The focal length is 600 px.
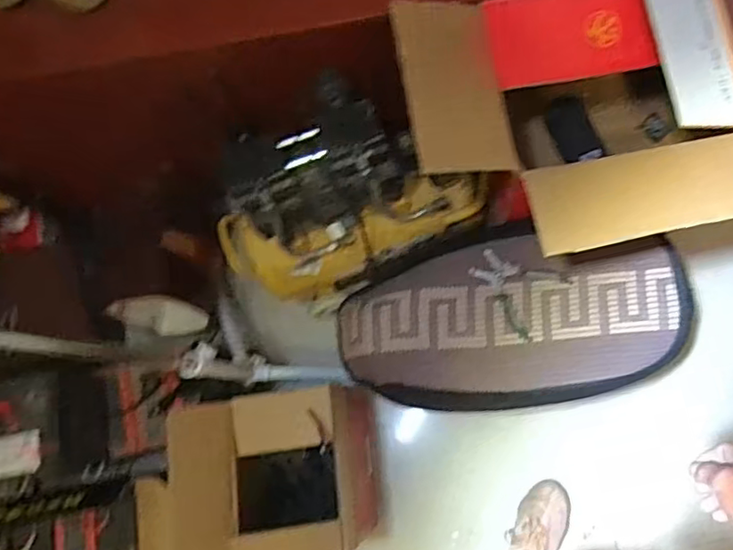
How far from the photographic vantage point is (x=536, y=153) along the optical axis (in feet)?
3.79

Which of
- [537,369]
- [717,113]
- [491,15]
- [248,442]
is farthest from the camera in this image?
[248,442]

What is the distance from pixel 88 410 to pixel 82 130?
503mm

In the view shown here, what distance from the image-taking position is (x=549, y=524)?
1.20m

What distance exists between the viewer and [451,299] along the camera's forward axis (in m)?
1.03

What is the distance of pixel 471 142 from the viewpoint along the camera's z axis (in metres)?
0.85

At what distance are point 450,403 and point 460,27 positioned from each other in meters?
0.64

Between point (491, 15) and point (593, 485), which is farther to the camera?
point (593, 485)

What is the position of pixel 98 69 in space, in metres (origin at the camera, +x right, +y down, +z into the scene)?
(-0.412, -0.327, 1.082)

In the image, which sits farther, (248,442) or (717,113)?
(248,442)

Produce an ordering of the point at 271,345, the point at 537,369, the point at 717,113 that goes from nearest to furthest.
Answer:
the point at 717,113
the point at 537,369
the point at 271,345

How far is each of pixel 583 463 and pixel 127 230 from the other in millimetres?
1083

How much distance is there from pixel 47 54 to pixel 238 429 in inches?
26.62

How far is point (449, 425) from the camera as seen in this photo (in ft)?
4.22

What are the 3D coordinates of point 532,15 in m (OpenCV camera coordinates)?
(0.261, -0.401, 0.908)

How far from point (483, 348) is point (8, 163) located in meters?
0.91

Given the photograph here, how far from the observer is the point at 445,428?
1288 mm

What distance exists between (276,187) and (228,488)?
1.803 ft

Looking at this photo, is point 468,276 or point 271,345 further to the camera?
point 271,345

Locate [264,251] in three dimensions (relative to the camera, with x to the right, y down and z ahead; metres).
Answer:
(-0.187, -0.043, 1.254)

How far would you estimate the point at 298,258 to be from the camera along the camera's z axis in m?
1.19

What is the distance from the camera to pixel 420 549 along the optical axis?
1.28 metres

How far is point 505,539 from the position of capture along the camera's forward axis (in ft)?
3.99
